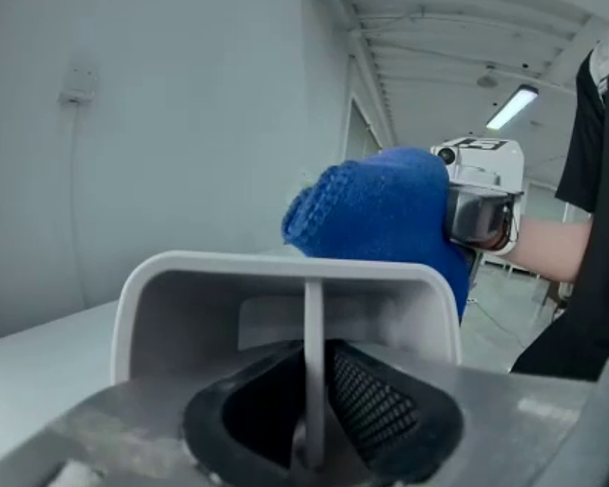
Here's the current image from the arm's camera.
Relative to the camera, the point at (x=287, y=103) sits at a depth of one hundred two centimetres.
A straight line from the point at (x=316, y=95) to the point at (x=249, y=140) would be seventy centimetres long.
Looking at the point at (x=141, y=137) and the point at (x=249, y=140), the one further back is the point at (x=249, y=140).
